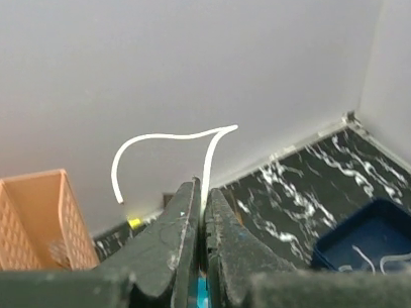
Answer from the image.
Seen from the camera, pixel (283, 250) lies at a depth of 79 cm.
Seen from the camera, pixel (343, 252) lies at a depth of 77 cm.
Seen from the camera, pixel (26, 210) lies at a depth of 61 cm.
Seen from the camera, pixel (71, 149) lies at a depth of 72 cm.
